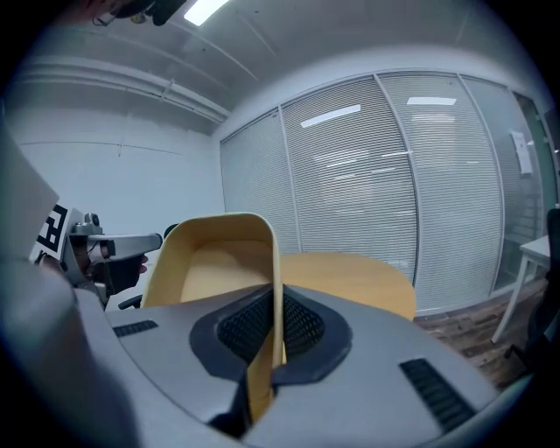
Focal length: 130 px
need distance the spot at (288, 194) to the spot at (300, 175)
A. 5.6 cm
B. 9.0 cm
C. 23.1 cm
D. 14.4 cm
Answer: C
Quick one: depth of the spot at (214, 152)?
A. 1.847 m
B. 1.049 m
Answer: A
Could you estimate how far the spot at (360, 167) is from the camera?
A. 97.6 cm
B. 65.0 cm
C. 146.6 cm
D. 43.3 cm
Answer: A
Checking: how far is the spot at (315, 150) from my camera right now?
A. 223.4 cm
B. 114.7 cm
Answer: B
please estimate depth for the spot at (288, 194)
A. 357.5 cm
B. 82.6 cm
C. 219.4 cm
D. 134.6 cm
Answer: D
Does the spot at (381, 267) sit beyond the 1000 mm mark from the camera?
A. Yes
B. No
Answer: B
